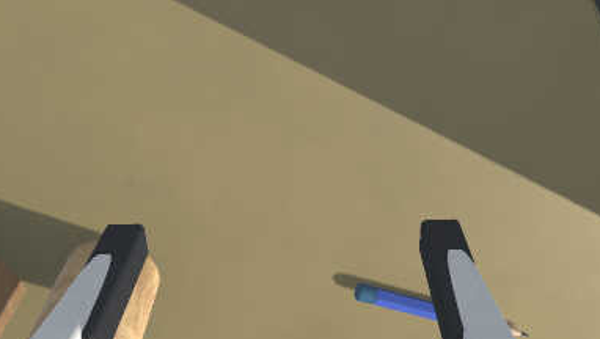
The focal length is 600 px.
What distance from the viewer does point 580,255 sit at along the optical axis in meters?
0.26

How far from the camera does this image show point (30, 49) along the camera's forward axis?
8.29 inches

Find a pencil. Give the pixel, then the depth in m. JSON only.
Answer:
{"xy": [402, 303], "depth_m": 0.268}

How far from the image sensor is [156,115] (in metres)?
0.23

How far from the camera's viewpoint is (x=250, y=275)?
0.884 feet

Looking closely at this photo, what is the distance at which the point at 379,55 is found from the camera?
0.21 m
